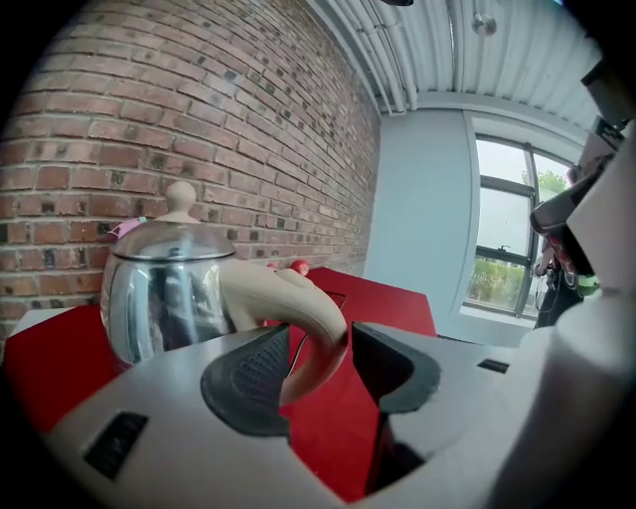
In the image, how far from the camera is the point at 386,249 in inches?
61.30

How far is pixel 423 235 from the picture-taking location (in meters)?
1.337

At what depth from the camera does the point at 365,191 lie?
4.277 ft

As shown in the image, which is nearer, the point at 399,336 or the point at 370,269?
the point at 399,336

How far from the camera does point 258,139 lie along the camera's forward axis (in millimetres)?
426

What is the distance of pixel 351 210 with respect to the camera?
3.686ft

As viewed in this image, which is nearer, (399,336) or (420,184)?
(399,336)

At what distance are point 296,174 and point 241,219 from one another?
1.039 feet

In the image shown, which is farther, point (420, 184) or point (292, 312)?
point (420, 184)

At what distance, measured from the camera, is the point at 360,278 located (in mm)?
767

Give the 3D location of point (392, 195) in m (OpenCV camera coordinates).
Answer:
(0.787, -0.612, 1.492)

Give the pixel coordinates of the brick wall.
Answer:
[199,119]

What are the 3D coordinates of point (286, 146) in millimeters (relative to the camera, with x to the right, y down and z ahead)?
(-135, -424, 526)

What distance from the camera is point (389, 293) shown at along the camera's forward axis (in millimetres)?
583

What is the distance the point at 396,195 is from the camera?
1468 millimetres

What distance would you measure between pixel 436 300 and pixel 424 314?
4.063 ft

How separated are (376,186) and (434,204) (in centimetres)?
65.6

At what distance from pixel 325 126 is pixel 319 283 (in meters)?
0.826
